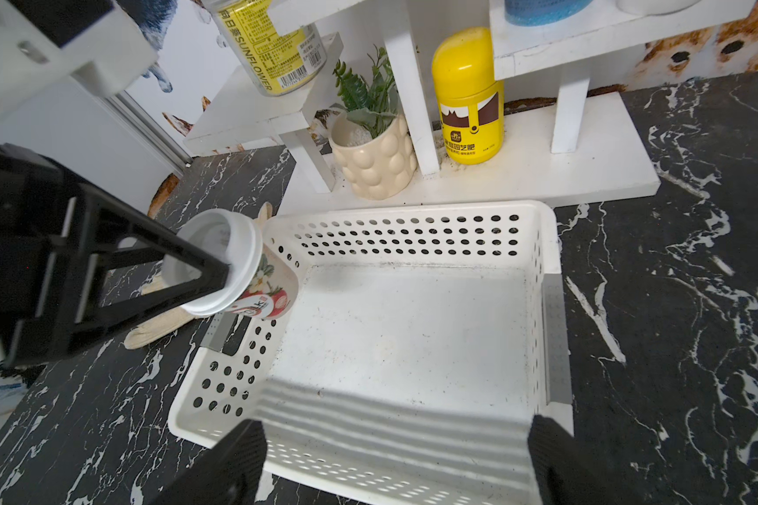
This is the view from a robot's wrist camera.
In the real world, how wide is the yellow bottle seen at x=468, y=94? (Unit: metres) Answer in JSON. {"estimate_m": 0.068}
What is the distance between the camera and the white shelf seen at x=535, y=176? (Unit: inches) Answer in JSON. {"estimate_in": 13.3}
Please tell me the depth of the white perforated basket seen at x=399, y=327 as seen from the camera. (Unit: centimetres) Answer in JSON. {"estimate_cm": 30.9}
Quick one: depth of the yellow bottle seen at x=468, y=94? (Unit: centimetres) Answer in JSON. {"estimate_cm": 30.2}
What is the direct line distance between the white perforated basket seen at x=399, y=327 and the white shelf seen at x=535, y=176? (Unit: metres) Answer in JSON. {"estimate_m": 0.223}
